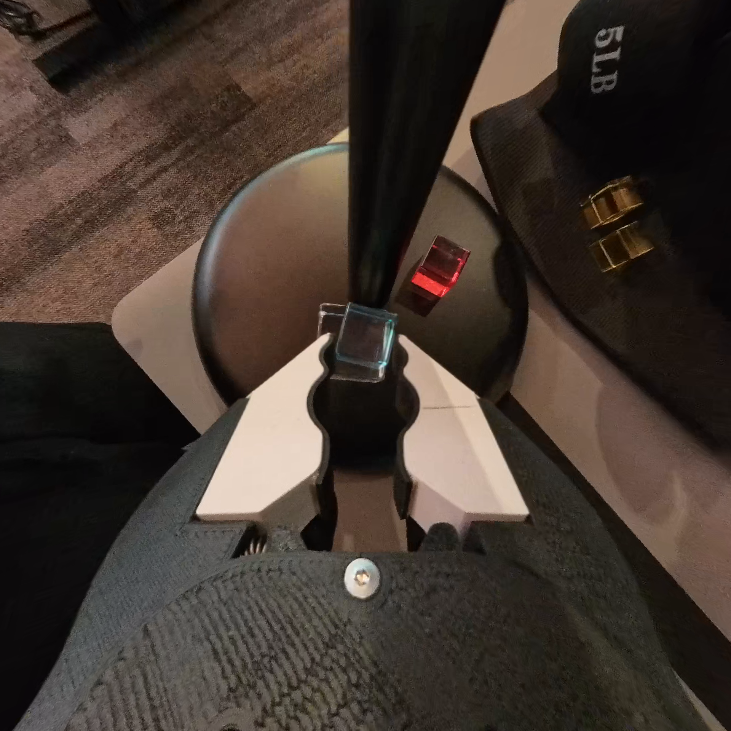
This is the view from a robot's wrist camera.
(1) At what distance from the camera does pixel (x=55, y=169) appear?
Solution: approximately 36.1 in
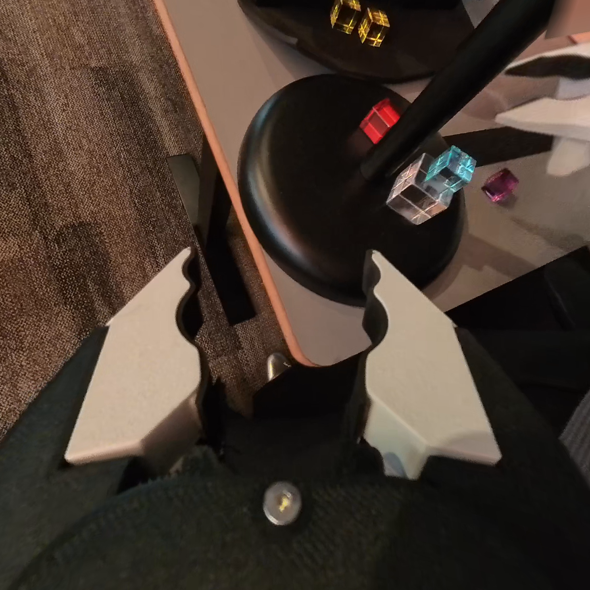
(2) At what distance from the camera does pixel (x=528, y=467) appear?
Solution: approximately 2.4 in
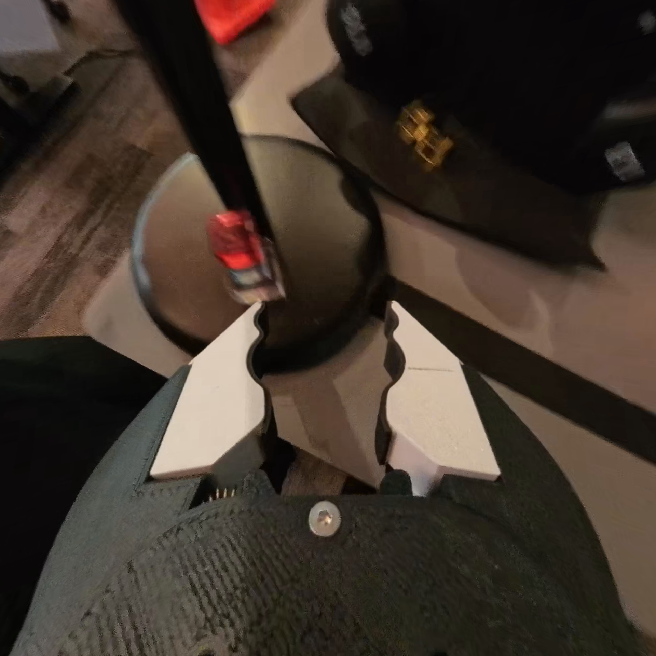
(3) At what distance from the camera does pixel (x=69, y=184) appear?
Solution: approximately 40.3 in
